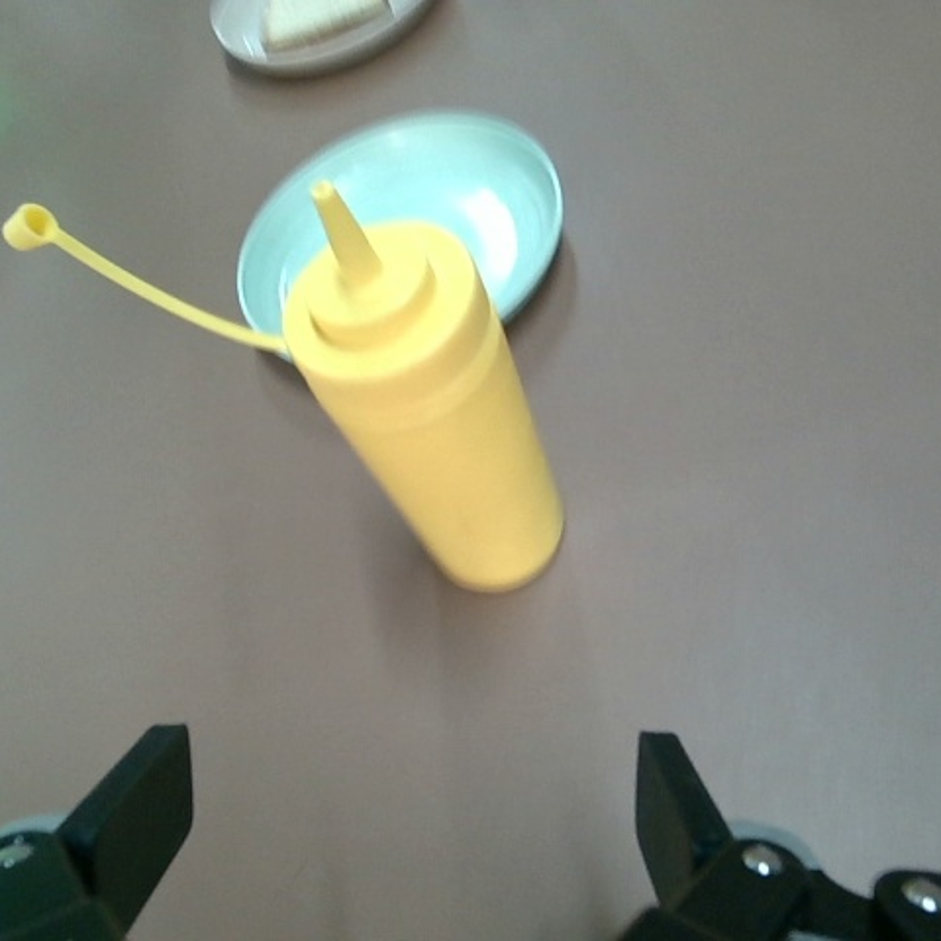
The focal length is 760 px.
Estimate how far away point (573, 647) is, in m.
0.322
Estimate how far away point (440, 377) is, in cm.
20.8
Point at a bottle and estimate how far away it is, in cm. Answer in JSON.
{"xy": [395, 338], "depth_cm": 20.5}
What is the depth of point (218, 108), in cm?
60.3
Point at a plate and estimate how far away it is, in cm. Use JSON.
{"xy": [463, 171], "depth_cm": 48.0}
